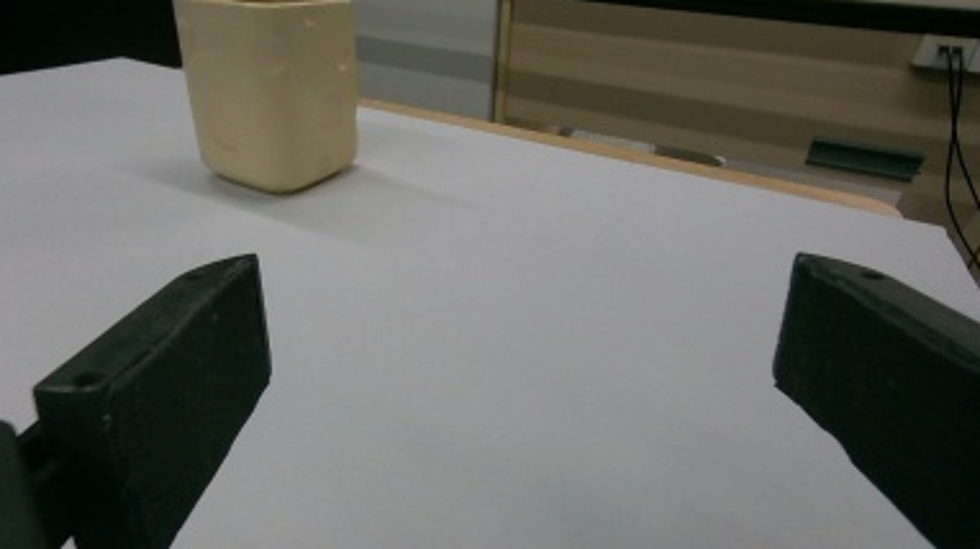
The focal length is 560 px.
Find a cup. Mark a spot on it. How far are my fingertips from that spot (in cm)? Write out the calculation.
Where the fingertips would meet: at (517, 273), depth ≈ 11.2 cm
Cup: at (268, 55), depth ≈ 29.7 cm
Forward = object depth - fingertip depth = 29.7 - 11.2 = 18.5 cm
Right of the fingertips ≈ -11.9 cm
Down from the fingertips ≈ -10.6 cm
Straight-line distance = √(forward² + right² + down²) = √(18.5² + (-11.9)² + (-10.6)²) = 24.4 cm
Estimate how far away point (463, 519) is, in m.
0.157
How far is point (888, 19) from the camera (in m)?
0.885
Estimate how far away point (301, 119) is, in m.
0.323
